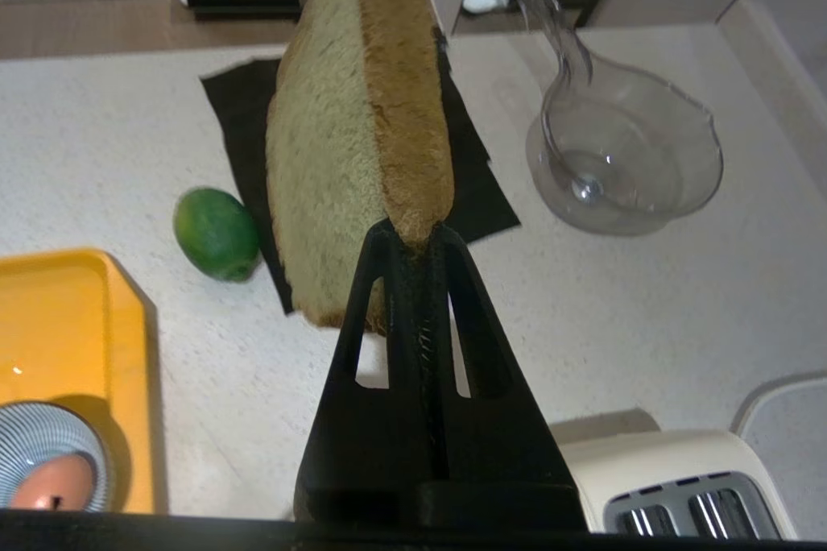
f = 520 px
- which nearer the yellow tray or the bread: the bread
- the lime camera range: 42.6 cm
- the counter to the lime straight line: 27.3 cm
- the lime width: 8.7 cm
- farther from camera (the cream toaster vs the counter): the counter
